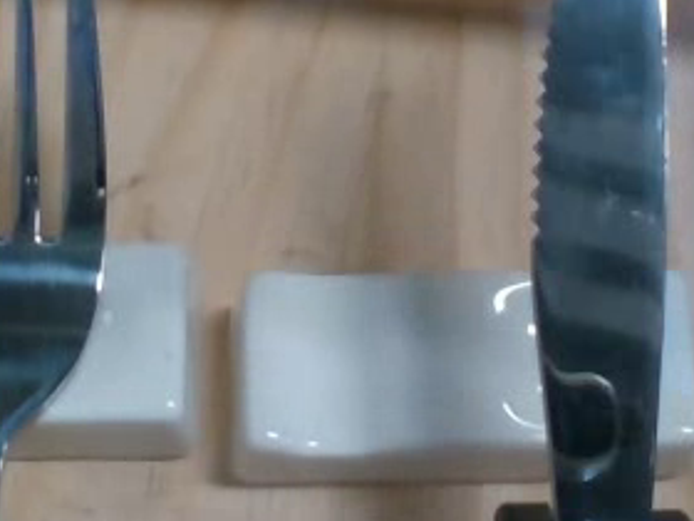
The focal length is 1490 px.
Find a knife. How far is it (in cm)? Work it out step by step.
Position in the image: (603, 107)
Edge pixels: (536, 191), (665, 191)
Apparent size = 665 - 536 = 129 px
Physical size ≈ 1.4 cm
Distance = focal length × physical size / apparent size = 1490 × 1.4 / 129 = 16.2 cm
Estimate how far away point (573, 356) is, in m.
0.170
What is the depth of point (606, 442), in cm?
17.0
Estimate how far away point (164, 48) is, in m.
0.280
